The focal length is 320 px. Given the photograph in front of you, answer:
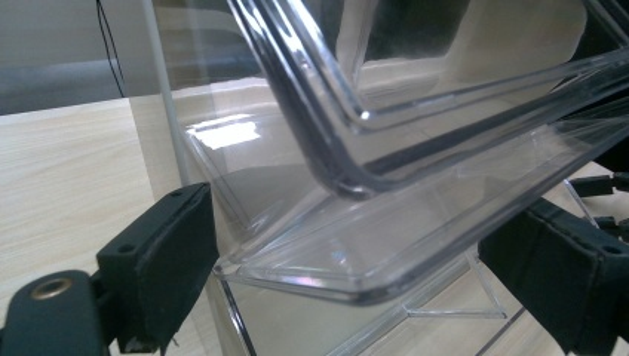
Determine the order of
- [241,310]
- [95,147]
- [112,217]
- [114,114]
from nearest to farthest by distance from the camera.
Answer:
[241,310], [112,217], [95,147], [114,114]

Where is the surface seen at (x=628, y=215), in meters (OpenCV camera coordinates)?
(0.368, 0.045, 0.373)

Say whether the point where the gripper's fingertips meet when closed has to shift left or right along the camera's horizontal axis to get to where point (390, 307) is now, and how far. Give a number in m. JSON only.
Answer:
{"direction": "right", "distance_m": 0.049}

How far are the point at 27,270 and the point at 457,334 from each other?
313 mm

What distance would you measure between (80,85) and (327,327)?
1500 millimetres

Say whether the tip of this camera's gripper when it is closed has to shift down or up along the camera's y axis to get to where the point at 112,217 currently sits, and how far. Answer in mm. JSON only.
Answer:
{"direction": "down", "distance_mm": 27}

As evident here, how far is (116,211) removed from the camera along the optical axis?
0.272 metres

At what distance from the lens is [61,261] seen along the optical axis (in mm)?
232

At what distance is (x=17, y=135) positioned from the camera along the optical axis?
0.322m

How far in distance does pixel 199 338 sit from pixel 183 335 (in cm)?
1.1

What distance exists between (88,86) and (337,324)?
58.12 inches

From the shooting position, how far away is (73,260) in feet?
0.770

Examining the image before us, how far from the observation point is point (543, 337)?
246 millimetres

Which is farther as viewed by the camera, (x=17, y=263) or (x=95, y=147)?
(x=95, y=147)

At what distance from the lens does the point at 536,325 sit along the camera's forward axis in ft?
0.828

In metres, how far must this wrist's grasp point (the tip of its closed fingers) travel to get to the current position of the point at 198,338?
0.162

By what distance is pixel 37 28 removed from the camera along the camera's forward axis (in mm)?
1172

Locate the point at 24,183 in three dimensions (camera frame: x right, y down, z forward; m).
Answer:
(-0.253, 0.005, 0.279)

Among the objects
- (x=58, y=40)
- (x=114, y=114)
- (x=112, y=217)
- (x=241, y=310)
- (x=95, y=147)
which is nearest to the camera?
(x=241, y=310)

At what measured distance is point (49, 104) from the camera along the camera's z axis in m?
1.159

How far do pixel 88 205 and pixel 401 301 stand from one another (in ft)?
0.891

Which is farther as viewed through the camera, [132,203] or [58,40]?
[58,40]

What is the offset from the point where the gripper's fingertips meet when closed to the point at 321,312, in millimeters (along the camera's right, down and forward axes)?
(-5, 91, 121)

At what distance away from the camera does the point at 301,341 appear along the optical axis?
8.51 inches

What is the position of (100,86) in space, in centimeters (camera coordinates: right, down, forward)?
(-86.6, -36.9, 129.7)

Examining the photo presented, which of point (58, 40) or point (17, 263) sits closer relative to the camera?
point (17, 263)

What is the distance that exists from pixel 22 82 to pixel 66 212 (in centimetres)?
138.8
